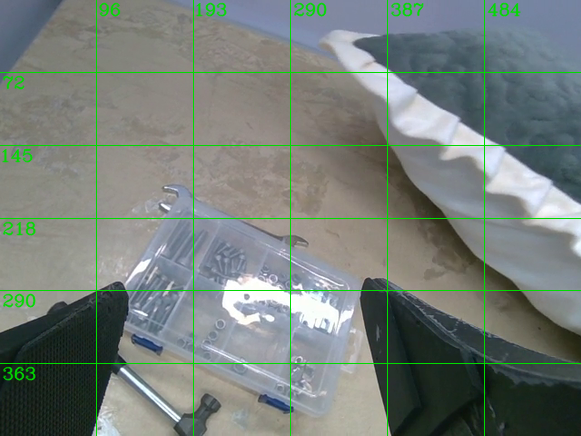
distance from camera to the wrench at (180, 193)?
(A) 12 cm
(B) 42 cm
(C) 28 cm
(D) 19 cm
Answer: (B) 42 cm
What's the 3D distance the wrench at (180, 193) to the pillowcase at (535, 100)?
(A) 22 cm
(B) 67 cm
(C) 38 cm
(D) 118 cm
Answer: (C) 38 cm
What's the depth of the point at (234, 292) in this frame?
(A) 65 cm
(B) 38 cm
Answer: (B) 38 cm
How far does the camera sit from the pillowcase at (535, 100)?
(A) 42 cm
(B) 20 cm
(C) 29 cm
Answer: (A) 42 cm
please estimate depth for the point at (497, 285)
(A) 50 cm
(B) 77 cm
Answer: (A) 50 cm
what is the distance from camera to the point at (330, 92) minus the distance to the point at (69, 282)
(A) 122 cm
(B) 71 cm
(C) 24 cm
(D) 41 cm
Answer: (C) 24 cm
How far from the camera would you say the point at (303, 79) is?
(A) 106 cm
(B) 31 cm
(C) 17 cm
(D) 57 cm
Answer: (D) 57 cm
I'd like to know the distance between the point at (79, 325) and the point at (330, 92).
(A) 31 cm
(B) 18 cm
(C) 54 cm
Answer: (C) 54 cm
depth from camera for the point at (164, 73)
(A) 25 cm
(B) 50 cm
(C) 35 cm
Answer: (B) 50 cm
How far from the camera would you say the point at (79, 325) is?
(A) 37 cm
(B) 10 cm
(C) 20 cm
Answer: (B) 10 cm
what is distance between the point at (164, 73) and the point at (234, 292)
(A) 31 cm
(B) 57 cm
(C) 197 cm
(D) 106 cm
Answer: (A) 31 cm
